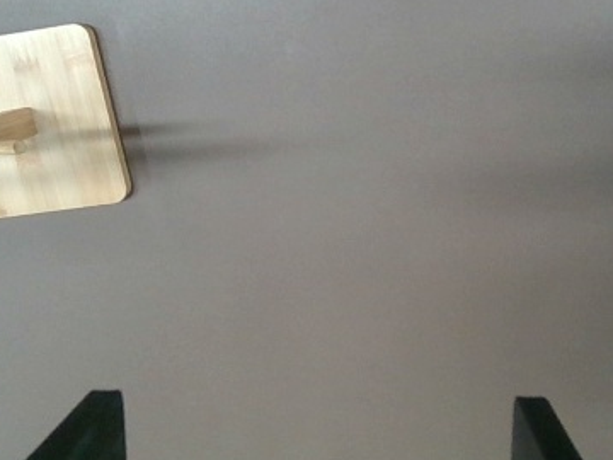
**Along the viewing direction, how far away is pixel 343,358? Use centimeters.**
Close to 64.9 cm.

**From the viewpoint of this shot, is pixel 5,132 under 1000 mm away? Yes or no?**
Yes.

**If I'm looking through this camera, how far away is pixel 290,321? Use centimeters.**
Roughly 64.3 cm.

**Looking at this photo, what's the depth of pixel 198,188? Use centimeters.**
I'd estimate 61.1 cm.

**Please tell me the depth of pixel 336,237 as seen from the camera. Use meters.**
Somewhere near 0.609 m.

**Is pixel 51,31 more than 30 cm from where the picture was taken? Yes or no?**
Yes.

